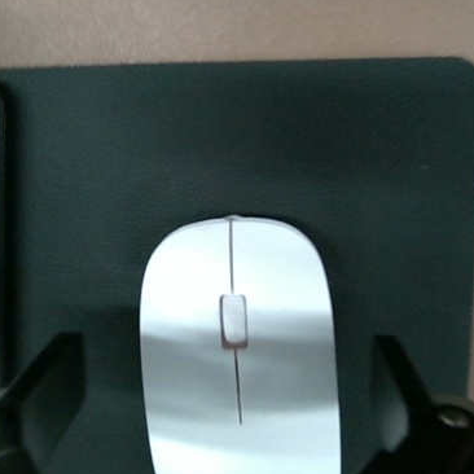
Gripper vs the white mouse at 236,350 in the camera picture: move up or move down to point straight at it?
up
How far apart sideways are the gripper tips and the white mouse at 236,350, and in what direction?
right 0.004 m
